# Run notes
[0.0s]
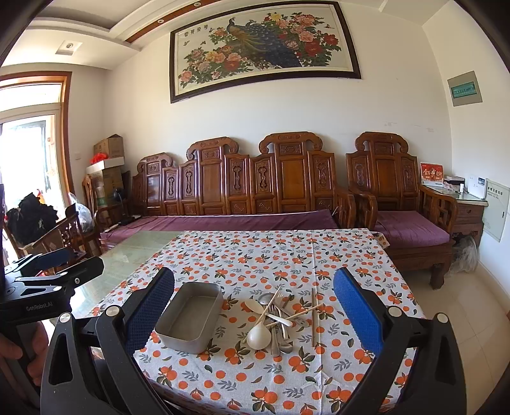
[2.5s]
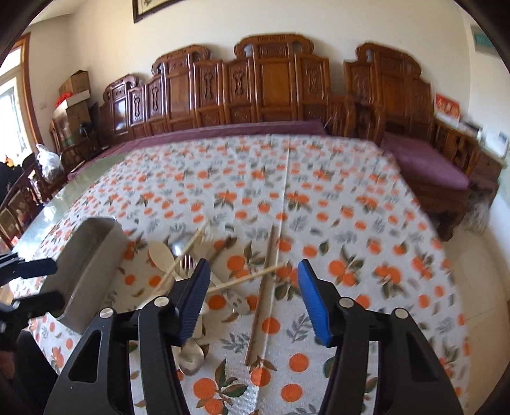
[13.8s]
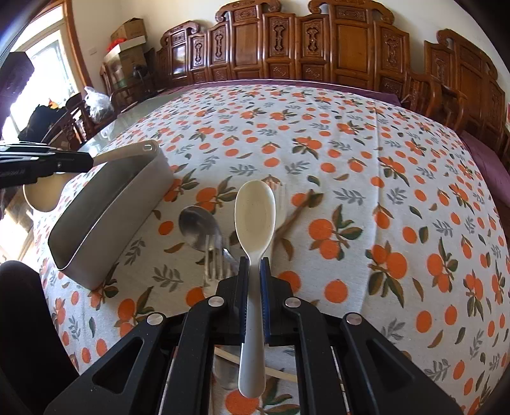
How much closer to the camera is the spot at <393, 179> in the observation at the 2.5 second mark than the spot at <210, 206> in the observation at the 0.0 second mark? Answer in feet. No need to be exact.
4 feet
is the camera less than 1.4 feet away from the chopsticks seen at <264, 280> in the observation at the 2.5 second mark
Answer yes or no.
Yes
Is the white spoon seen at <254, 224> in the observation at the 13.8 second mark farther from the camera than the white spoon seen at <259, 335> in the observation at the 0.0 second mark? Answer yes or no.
No
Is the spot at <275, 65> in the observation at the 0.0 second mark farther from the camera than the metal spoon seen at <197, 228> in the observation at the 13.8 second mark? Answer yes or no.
Yes
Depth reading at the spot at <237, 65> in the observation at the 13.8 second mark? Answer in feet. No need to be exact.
4 feet
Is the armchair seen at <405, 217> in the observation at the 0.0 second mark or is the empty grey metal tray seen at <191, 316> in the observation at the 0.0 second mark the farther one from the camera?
The armchair
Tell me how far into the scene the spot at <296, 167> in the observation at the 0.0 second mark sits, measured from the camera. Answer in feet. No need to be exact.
5 feet
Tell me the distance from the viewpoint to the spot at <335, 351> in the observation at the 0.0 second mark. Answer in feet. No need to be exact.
1 foot
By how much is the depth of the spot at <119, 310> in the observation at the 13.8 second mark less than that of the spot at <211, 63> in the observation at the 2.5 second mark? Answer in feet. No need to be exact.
3 feet
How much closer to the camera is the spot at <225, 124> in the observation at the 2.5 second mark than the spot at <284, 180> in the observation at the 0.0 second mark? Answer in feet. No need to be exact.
1 foot
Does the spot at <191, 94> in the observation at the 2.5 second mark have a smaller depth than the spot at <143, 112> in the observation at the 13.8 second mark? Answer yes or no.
No
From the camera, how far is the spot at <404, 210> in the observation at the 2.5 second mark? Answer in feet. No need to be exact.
1 foot
